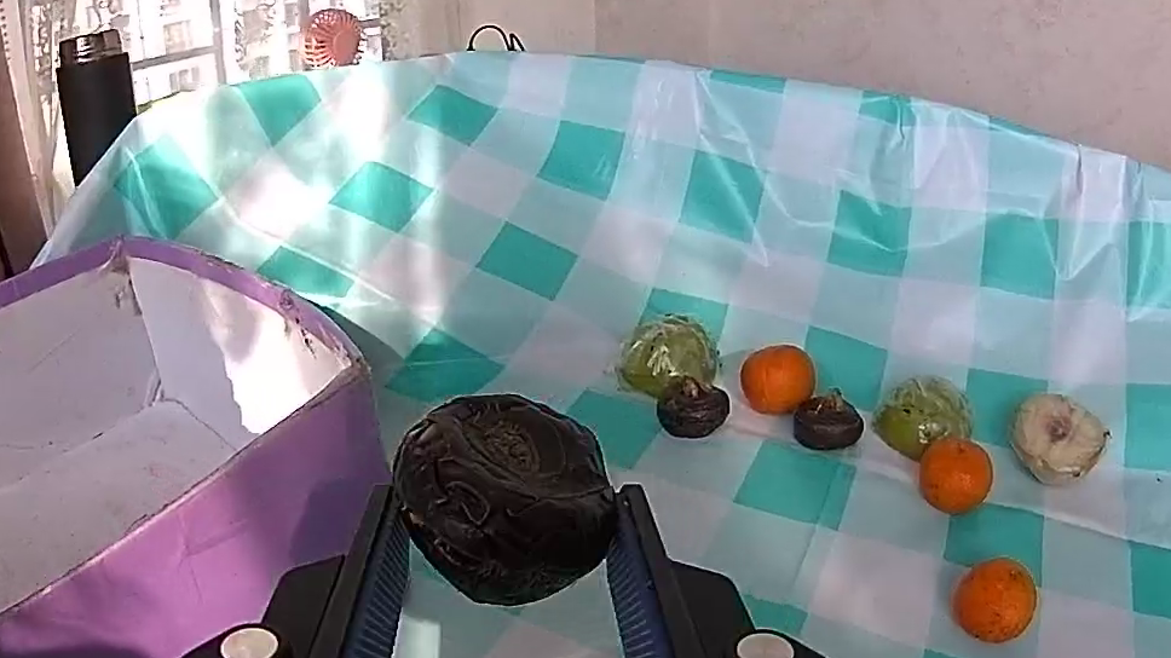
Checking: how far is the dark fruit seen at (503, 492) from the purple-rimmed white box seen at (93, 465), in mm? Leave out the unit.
385
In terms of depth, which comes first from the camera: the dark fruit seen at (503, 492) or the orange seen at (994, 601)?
dark fruit
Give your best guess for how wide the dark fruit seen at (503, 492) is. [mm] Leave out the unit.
33
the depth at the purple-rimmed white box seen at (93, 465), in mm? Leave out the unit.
396
